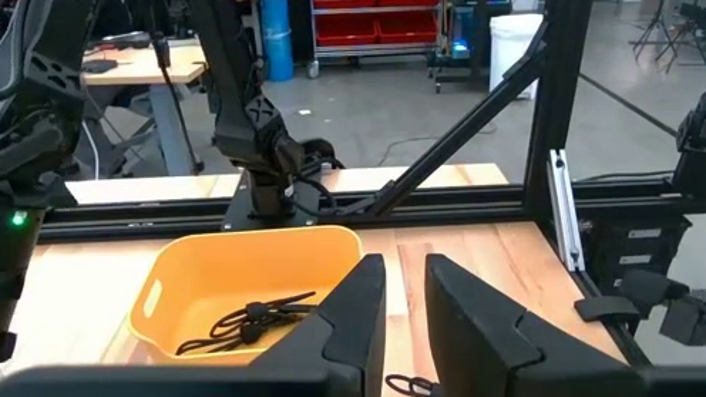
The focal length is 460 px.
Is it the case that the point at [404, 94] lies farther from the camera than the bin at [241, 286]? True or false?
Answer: true
